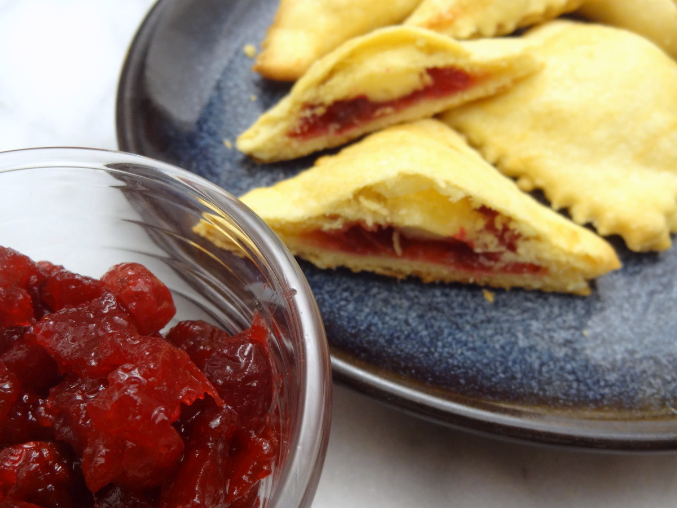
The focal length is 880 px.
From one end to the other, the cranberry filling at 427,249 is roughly 0.06 m.
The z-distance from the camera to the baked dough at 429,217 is 0.21 m.
